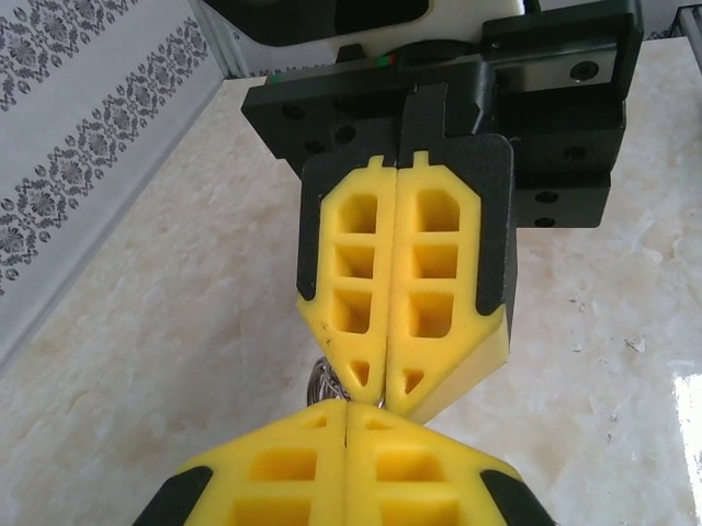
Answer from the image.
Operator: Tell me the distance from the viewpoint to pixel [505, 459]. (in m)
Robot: roughly 0.301 m
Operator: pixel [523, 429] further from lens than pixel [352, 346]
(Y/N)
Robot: Y
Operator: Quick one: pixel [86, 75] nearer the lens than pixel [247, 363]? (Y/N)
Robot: N
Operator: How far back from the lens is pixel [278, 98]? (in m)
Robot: roughly 0.121 m
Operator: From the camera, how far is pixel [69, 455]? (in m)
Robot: roughly 0.386 m
